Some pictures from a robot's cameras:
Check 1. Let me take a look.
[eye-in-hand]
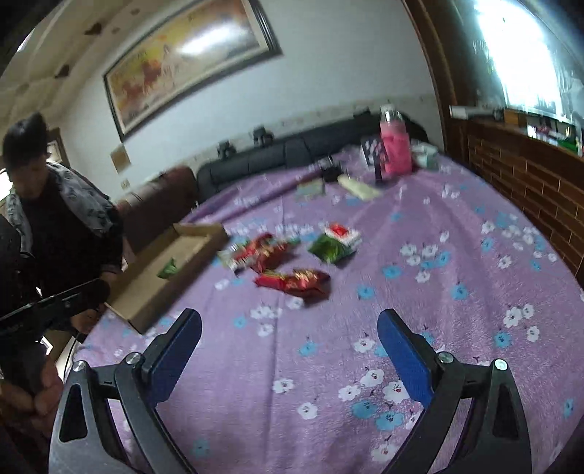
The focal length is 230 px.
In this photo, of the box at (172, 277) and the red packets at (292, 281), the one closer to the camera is the red packets.
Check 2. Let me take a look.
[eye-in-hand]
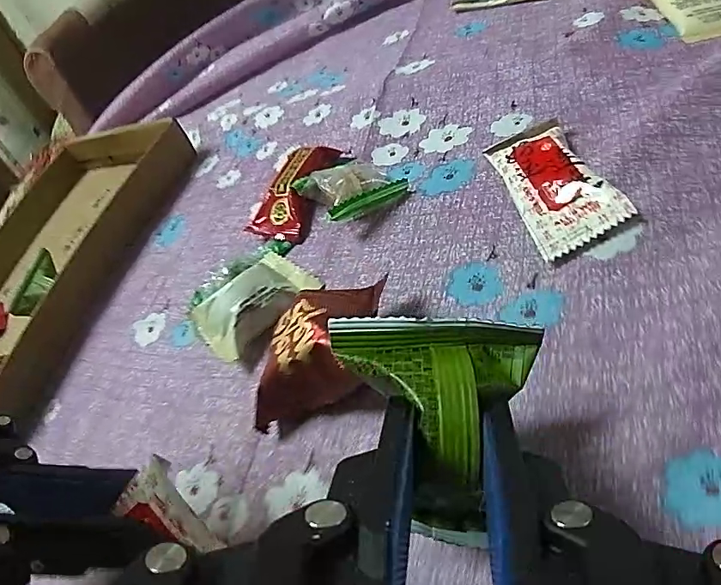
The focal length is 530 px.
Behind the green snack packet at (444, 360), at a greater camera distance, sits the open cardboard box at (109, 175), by 33 cm.
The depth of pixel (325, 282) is 23 cm.
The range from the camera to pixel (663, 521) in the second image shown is 11 cm.
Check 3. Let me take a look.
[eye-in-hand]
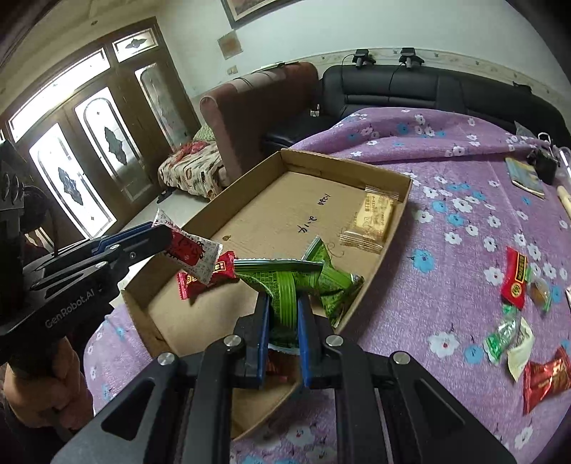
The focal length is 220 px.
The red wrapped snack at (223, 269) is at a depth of 21 cm.
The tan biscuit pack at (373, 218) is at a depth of 22 cm.
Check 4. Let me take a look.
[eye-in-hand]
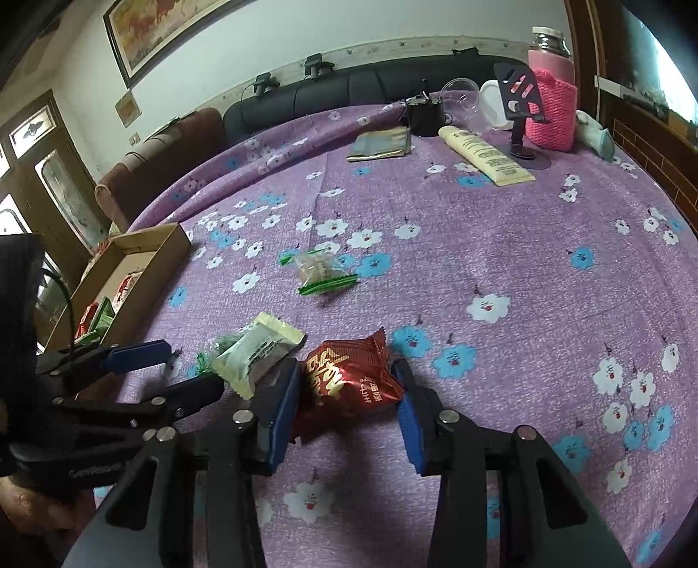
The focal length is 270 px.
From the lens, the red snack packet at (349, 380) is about 10 cm away.
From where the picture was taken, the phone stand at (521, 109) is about 21 cm away.
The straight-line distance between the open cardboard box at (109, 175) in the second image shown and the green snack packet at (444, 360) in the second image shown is 44 cm.
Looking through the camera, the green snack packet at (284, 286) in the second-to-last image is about 12 cm away.
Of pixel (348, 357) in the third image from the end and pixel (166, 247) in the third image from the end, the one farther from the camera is pixel (166, 247) in the third image from the end.
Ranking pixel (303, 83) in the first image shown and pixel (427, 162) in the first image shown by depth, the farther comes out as pixel (303, 83) in the first image shown.
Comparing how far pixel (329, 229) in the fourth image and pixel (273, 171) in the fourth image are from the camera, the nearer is pixel (329, 229) in the fourth image.
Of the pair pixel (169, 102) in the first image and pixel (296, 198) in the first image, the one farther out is pixel (169, 102) in the first image.
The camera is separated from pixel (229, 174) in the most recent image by 39 cm.
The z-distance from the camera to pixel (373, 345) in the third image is 15 cm.
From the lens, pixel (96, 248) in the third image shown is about 12 cm away.
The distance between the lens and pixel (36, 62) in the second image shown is 115 cm.
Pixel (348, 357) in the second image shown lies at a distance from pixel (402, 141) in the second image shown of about 18 cm.
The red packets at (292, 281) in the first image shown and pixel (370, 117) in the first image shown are 157 cm apart.
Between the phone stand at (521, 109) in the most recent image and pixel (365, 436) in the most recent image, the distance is 36 cm.
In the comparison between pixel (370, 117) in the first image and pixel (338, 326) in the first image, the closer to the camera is pixel (338, 326) in the first image.
